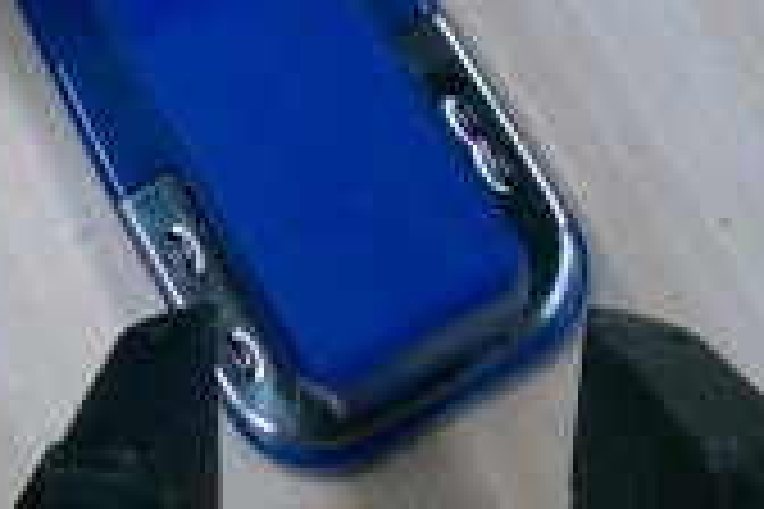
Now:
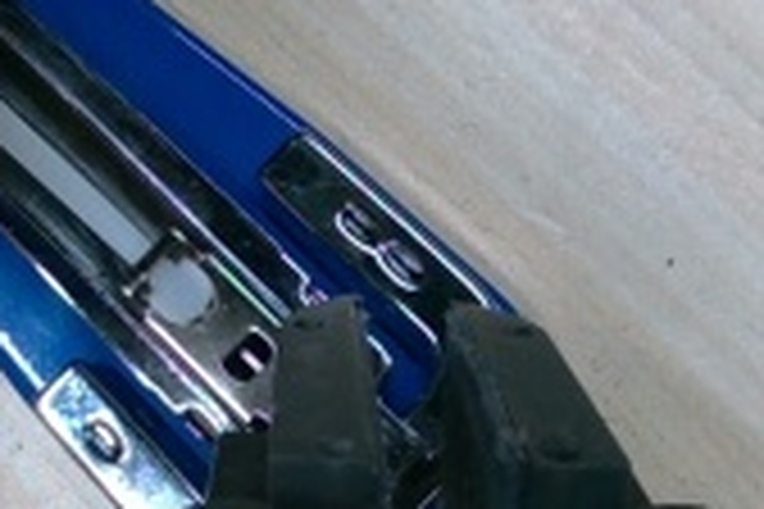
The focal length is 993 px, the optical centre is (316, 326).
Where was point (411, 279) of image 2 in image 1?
[503, 181]
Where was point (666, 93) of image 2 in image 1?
out of view
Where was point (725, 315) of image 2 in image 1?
[760, 283]
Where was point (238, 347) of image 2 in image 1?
hidden
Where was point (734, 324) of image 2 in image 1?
out of view
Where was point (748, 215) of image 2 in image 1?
out of view
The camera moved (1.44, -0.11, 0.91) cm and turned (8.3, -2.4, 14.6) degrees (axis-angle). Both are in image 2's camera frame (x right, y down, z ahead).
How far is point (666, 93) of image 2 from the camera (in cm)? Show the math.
Match in image 1: out of view, so can't triangulate
Estimated depth ≈ 14.0 cm
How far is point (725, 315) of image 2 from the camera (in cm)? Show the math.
Match in image 1: (760, 283)
Lens distortion: small
Corrected for the turn = (760, 283) rotated by (-8.3, 2.4, -14.6) degrees = (801, 308)
Parallax in x = 801 - 725 = 76 px
Pixels from centre = 801 - 316 = 485 px
Depth = (focal length * move right - pixels from centre * move ahead) / parallax = (993 * 1.44 - 485 * 0.91) / 76 = (1429.92 - 441.35) / 76 = 988.57 / 76 = 13.0 cm
